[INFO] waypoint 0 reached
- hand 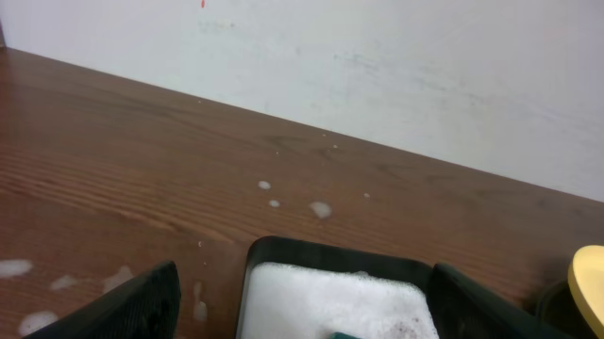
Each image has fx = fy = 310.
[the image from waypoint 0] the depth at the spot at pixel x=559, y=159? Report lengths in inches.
24.4 inches
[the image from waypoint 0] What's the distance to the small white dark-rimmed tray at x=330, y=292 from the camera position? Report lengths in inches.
10.8 inches
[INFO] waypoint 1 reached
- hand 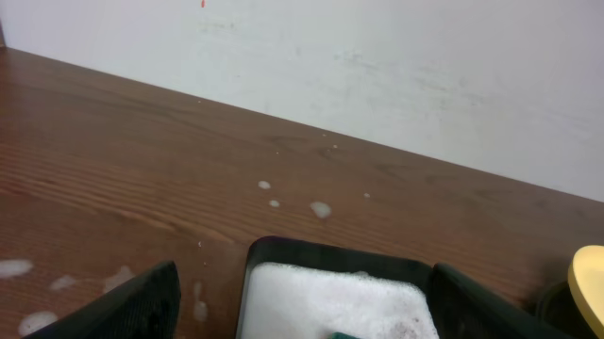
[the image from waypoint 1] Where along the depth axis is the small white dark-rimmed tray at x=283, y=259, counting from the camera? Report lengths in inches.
11.1 inches
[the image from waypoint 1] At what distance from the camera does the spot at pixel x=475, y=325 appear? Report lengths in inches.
2.8 inches
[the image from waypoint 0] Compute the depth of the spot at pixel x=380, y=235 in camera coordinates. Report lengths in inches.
14.8 inches
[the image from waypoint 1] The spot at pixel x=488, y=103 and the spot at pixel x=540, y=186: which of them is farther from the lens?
the spot at pixel x=540, y=186
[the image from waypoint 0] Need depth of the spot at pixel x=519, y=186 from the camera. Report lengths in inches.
24.6 inches
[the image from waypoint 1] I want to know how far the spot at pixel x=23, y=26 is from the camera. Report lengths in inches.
20.2 inches
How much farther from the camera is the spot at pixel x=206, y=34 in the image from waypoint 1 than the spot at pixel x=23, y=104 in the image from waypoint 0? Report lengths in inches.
4.1 inches
